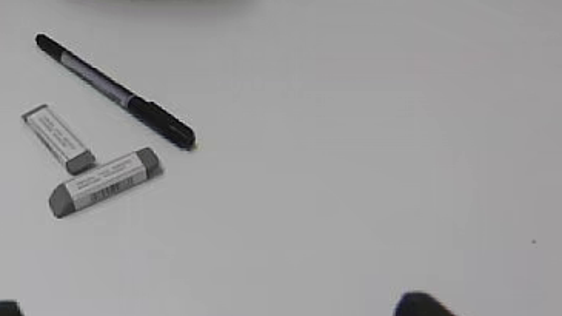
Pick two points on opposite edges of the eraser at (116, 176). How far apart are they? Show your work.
Physical size ≈ 6.4 cm
Opposite edges: (51, 205), (157, 158)
Apparent size = √((157 - 51)² + (205 - 158)²) = 116 px
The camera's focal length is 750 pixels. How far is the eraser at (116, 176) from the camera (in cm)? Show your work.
Distance from the camera = focal length · physical size / apparent size = 750 · 6.4 / 116 = 41.4 cm
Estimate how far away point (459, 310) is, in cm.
37.7
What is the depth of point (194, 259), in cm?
39.8
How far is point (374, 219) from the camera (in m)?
0.411
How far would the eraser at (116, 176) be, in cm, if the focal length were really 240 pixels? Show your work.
Distance from the camera = focal length · physical size / apparent size = 240 · 6.4 / 116 = 13.2 cm
